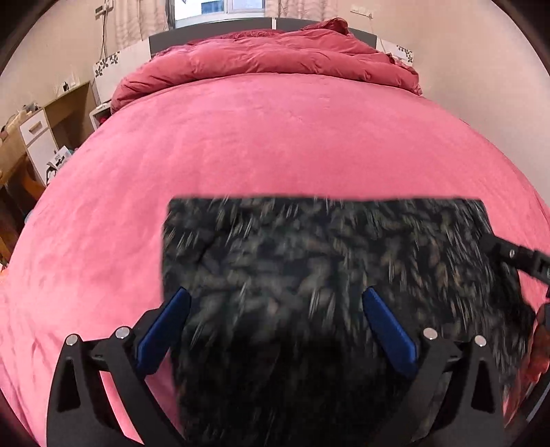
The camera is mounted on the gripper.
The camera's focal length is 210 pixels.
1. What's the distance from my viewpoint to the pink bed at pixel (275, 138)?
11.1 inches.
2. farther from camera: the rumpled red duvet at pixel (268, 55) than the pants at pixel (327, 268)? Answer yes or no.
Yes.
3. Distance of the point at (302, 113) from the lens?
14.0 inches.
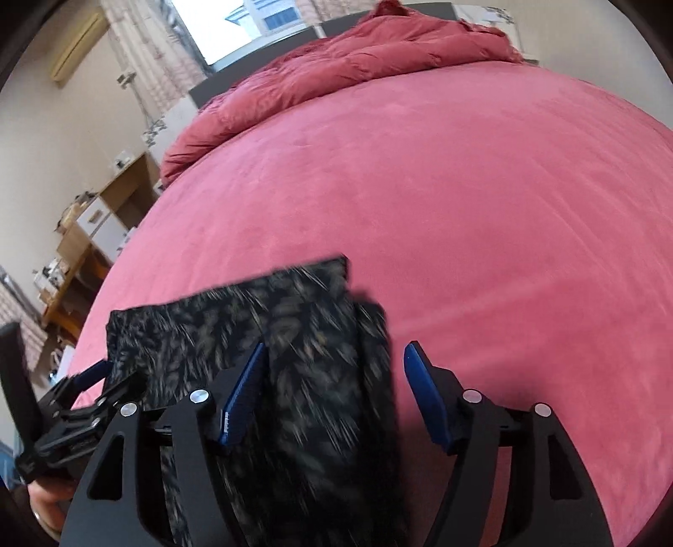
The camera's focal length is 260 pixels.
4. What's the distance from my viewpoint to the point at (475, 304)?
5.3 inches.
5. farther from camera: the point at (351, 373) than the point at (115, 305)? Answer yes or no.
No.
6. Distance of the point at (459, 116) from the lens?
11.5 inches.
